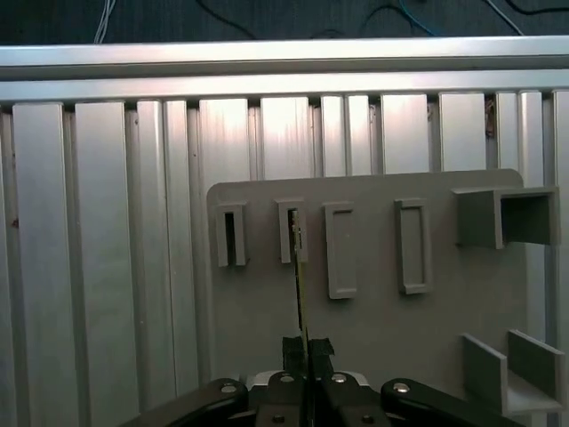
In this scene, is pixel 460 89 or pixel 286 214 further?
pixel 460 89

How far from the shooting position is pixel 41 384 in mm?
226

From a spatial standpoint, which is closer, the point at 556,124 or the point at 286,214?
the point at 286,214

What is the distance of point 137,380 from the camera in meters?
0.229

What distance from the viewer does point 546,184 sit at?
0.788 ft

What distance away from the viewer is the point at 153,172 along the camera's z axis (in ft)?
0.751

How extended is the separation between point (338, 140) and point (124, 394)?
218 mm

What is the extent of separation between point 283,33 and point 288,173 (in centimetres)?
96.5

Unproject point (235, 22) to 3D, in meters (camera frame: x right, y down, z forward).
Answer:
(-0.142, -0.581, 1.036)

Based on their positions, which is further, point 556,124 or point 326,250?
point 556,124

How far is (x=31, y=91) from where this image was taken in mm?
223

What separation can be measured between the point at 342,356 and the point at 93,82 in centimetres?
23.9

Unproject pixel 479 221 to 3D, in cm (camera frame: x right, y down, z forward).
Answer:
(11.5, 0.2, 20.4)

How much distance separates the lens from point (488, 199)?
7.67 inches

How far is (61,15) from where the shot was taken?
3.367 ft

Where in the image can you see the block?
(294,233)

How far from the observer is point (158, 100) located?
0.751 ft

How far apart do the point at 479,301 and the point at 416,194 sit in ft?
0.269
